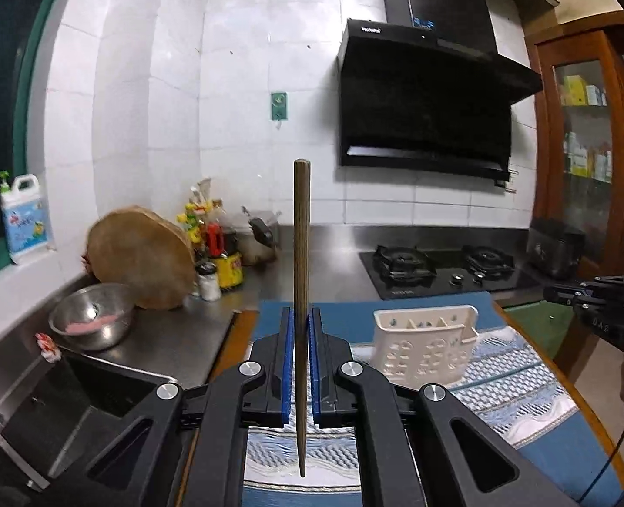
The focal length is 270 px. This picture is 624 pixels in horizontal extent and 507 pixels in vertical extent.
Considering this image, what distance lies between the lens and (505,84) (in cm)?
74.4

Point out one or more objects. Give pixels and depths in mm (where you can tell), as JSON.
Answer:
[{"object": "patterned blue mat", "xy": [518, 383]}, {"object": "brown wooden chopstick", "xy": [301, 235], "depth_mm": 99}, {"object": "white slotted utensil holder", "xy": [426, 339], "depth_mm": 381}]

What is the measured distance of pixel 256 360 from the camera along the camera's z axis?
0.087m

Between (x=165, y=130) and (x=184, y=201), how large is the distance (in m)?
0.294

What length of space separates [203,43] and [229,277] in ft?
3.542

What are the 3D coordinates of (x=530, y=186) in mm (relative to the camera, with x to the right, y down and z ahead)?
(1267, -373, 1129)

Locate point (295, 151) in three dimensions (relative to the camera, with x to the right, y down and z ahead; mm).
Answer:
(-70, -437, 1089)

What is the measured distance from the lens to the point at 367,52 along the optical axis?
72.8 cm

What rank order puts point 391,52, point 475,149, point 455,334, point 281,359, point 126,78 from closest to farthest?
point 281,359
point 455,334
point 126,78
point 391,52
point 475,149

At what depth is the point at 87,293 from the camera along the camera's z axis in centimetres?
58.9

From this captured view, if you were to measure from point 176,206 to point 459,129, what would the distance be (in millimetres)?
1223

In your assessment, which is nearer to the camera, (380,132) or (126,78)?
(126,78)

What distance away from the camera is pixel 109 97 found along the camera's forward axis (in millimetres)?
586

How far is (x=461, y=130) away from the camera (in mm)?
977

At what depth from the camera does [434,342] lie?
15.05 inches

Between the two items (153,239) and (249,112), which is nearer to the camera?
(153,239)

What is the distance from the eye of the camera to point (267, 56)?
0.935 meters

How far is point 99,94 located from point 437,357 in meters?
1.192
